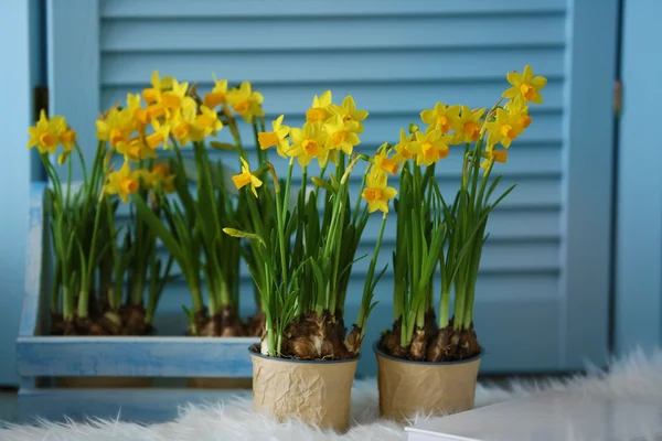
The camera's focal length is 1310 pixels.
1. what is distance of the pot rim located at (303, 361) to the camera
Roughly 1.25 meters.
2. the camera and the blue wooden crate located at (107, 353) less than 2 meters apart? Answer yes or no.
yes
3. Given the green stem located at (370, 281) and the surface at (8, 369), return the one closer to the camera.
The closer one is the green stem located at (370, 281).
